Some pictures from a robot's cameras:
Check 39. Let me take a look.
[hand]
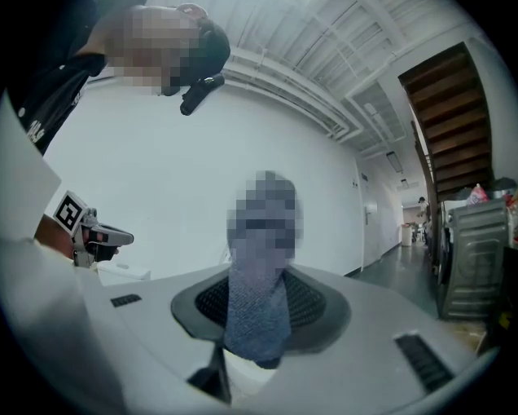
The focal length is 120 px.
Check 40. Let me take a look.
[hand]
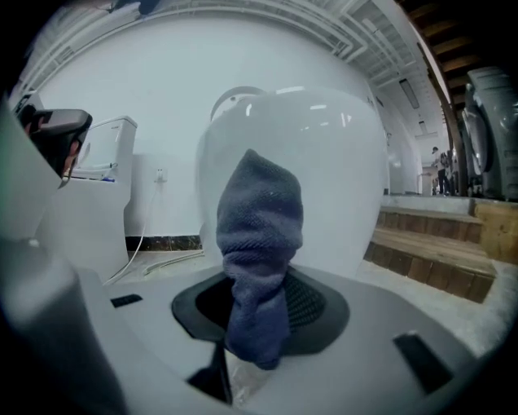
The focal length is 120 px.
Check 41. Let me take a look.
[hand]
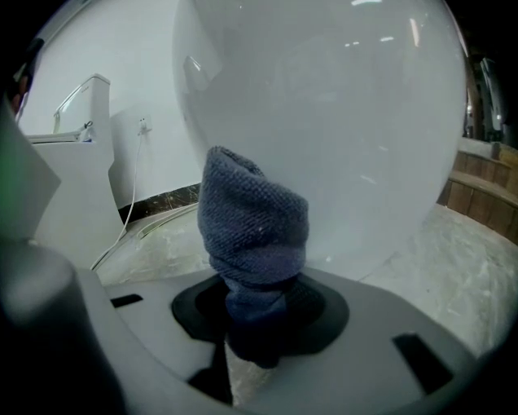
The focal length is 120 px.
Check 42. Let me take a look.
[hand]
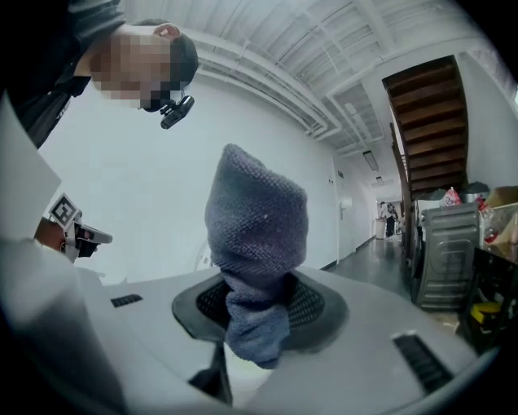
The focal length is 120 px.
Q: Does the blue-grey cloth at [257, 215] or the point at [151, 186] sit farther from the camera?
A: The point at [151, 186]
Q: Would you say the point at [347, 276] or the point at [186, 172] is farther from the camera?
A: The point at [347, 276]
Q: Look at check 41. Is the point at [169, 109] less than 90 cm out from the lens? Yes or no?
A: Yes
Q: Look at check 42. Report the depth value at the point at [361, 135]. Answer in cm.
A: Around 161.0 cm
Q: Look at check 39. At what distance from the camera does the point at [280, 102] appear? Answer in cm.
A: Around 131.3 cm
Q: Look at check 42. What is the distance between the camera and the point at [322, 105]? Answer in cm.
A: Around 115.0 cm
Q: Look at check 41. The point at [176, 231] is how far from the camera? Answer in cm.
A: Around 33.2 cm
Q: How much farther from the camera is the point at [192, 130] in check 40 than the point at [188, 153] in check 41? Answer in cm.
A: 9.9 cm
